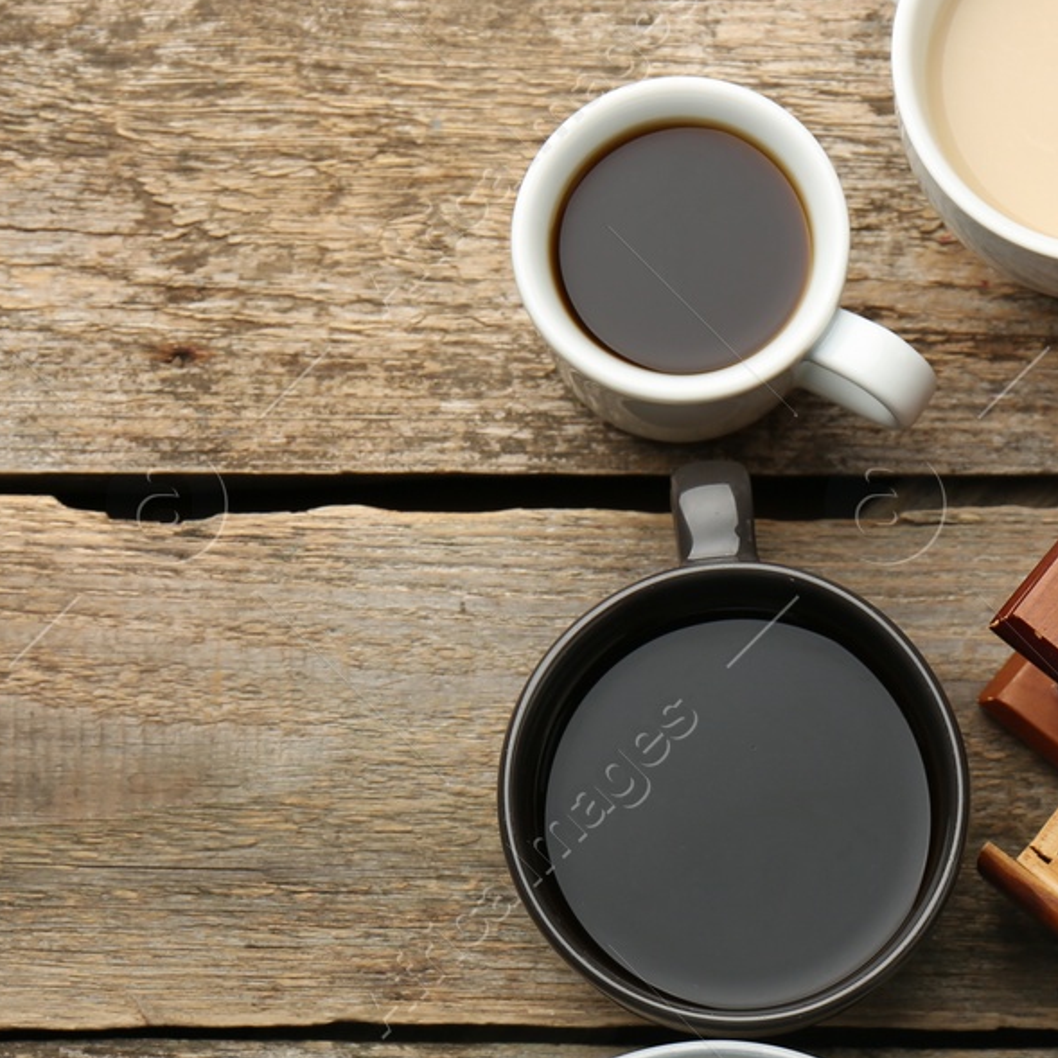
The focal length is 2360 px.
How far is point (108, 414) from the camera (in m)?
0.488
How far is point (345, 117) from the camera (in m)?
0.486
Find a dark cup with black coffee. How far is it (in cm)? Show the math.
Position in the image: (735, 787)
Endpoints: (699, 466), (757, 1033)
Span in the image = sqrt((757 - 699)**2 + (1033 - 466)**2) = 570 px
Real span ~ 11.2 cm
Depth = focal length * real span / span in the image = 2360 * 11.2 / 570 = 46.4 cm
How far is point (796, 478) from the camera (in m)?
0.481
